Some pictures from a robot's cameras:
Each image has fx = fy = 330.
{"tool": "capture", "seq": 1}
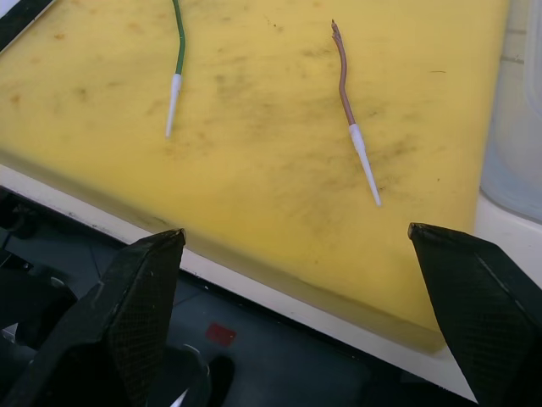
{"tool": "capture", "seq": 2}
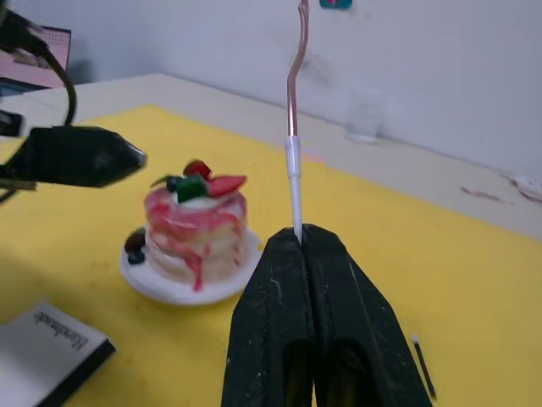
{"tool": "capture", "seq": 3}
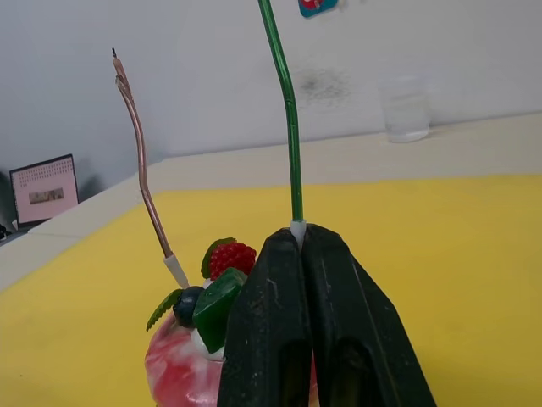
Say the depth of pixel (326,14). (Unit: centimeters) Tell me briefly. About 58.8 cm.
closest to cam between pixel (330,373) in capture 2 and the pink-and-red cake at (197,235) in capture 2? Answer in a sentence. Pixel (330,373) in capture 2 is the nearer one.
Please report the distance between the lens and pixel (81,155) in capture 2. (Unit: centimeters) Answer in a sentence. Pixel (81,155) in capture 2 sits about 15.4 cm away.
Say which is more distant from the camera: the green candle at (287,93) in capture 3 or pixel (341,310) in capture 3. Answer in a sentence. My answer is the green candle at (287,93) in capture 3.
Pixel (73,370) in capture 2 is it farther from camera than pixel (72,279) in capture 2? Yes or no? no
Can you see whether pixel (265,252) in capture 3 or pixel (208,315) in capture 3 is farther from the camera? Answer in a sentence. Pixel (208,315) in capture 3 is further.
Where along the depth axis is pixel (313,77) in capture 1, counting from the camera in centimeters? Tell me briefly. Depth: 18.6 cm.
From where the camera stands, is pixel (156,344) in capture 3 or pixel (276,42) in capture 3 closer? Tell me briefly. Should be pixel (276,42) in capture 3.
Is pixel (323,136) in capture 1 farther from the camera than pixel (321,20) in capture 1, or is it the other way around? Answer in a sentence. That's pixel (321,20) in capture 1.
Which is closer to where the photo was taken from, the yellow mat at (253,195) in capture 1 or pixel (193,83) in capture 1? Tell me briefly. Closer: the yellow mat at (253,195) in capture 1
